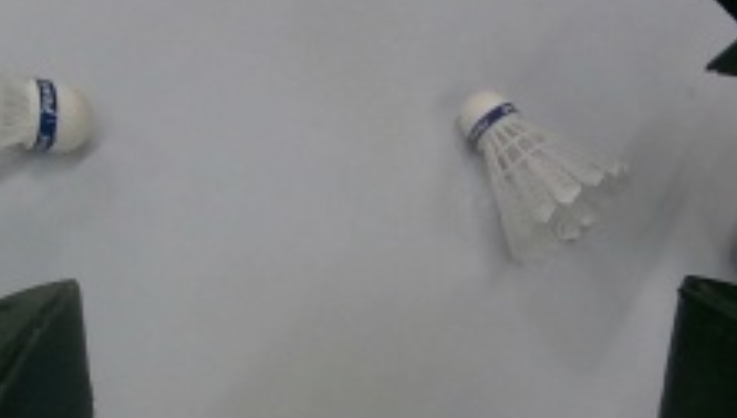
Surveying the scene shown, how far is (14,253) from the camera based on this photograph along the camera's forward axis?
9.83 inches

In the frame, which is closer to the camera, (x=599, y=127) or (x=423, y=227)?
(x=423, y=227)

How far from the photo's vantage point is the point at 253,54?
328mm

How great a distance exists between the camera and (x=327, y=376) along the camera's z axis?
28.4cm

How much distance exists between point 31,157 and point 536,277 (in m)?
0.23

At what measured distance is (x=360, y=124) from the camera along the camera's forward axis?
0.34m

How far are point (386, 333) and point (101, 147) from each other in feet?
0.46

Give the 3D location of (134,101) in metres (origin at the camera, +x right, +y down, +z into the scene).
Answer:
(-0.097, -0.044, 0.294)

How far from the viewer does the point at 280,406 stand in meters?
0.27

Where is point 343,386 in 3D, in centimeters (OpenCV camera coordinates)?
(-1.0, 7.1, 28.5)

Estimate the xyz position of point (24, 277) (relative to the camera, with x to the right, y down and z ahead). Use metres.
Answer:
(-0.124, 0.024, 0.248)

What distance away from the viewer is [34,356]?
75 mm

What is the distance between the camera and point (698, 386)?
0.291 ft

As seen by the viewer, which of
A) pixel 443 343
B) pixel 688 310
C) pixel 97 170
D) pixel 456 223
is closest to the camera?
pixel 688 310

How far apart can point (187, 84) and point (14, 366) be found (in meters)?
0.25

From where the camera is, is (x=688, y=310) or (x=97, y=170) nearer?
(x=688, y=310)

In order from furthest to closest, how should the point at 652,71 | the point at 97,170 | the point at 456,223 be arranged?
1. the point at 652,71
2. the point at 456,223
3. the point at 97,170

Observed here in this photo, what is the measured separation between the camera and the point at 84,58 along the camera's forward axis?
11.48 inches

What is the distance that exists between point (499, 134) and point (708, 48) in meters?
0.21

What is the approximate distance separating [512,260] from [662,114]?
0.490 ft

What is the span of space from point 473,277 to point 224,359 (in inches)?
4.87

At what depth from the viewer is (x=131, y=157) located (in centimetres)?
28.3

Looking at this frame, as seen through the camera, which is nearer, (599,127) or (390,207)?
(390,207)
